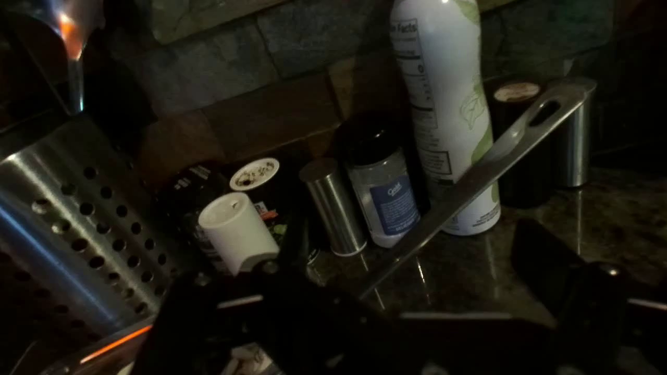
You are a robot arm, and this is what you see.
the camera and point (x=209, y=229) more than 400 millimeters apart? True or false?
False.
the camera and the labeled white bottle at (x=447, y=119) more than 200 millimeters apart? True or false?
True.
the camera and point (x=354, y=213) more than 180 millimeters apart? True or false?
True.
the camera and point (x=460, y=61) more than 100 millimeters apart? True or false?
True.
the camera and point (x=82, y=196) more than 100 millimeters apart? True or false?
True.
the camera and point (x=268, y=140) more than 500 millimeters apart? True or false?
False.
